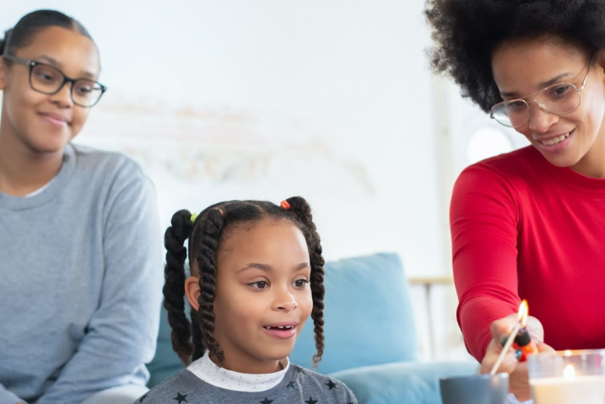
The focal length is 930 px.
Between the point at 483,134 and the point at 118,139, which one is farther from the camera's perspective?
the point at 483,134

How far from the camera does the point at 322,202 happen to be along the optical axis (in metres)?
3.87

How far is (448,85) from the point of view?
4.30m

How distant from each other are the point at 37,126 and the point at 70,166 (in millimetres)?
126

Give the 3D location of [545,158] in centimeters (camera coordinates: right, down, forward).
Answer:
(44, -8, 169)

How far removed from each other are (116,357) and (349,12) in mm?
2509

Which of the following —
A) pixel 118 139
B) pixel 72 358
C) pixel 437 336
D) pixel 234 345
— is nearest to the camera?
pixel 234 345

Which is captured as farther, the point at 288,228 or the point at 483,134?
the point at 483,134

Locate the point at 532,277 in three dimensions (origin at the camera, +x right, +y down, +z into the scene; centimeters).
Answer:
(41, 13, 164)

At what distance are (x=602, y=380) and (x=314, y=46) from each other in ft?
10.4

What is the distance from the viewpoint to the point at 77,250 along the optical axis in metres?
2.06

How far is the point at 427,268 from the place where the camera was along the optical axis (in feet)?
13.6

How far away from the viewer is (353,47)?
13.4 feet

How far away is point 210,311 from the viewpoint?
4.76 ft

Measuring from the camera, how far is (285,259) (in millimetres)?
1453

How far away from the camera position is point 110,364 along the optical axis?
6.42ft

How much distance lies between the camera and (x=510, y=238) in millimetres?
1588

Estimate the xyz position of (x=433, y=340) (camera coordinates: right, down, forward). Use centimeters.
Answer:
(58, 62, 411)

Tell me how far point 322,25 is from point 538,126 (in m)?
2.58

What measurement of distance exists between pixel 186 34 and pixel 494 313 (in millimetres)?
2541

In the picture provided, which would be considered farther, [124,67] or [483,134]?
[483,134]

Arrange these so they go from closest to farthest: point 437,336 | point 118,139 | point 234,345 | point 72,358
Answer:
point 234,345, point 72,358, point 118,139, point 437,336

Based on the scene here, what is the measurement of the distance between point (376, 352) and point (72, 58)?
1254 millimetres
